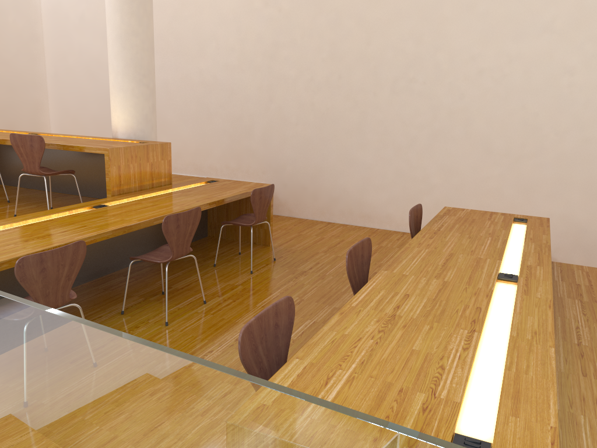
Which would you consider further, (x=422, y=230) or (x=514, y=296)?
(x=422, y=230)

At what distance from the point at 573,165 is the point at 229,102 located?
3.87m

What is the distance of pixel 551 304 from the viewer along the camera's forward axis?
2.13 metres

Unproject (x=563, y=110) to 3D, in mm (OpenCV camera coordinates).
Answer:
(2499, -1069, 4876)

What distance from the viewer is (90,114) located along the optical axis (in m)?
7.37

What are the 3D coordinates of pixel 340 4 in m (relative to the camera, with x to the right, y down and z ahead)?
(0.45, -2.36, 5.56)

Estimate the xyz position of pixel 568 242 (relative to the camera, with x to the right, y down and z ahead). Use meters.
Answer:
(2.65, 0.19, 5.08)

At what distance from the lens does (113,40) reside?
4769 mm

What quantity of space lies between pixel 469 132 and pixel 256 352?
4.26m

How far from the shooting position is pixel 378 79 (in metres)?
5.55

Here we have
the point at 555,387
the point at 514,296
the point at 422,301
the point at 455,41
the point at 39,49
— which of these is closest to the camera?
the point at 555,387

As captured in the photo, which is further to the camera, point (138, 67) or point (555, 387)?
point (138, 67)

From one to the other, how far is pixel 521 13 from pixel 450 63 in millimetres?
757

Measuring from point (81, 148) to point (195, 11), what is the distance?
118 inches

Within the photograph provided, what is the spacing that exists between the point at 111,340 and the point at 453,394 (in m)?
0.95

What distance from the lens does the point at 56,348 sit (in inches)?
59.9

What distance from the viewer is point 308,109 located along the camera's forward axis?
19.5 feet

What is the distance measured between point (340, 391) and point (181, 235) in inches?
80.3

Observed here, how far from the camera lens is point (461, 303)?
83.5 inches

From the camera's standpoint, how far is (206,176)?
22.1ft

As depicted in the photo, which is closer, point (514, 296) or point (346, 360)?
point (346, 360)

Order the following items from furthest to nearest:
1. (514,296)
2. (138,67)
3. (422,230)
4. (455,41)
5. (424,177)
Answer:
(424,177)
(455,41)
(138,67)
(422,230)
(514,296)

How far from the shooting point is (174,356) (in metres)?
1.28
